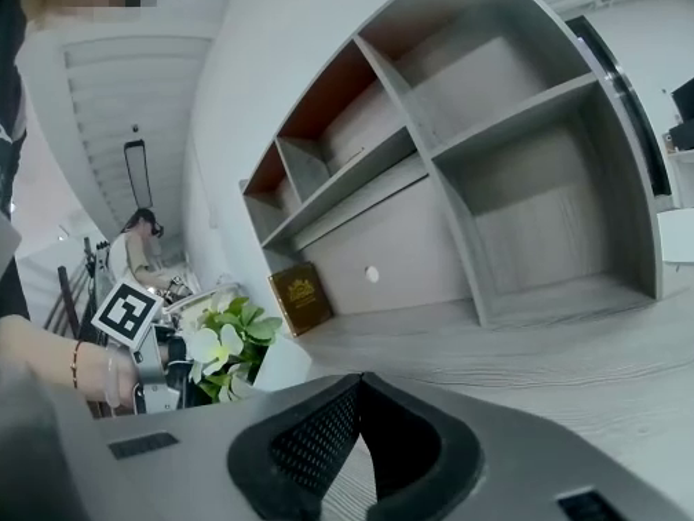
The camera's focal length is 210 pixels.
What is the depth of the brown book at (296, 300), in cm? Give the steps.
Actual span ≈ 15.7 cm
Opposite edges: (281, 307), (323, 289)
Span in pixels = √((323 - 281)² + (307 - 289)²) = 46 px
Distance from the camera = focal length × actual span / span in pixels = 210 × 15.7 / 46 = 71.7 cm
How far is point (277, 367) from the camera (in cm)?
20.9
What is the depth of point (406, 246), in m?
0.480
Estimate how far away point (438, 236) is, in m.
0.422
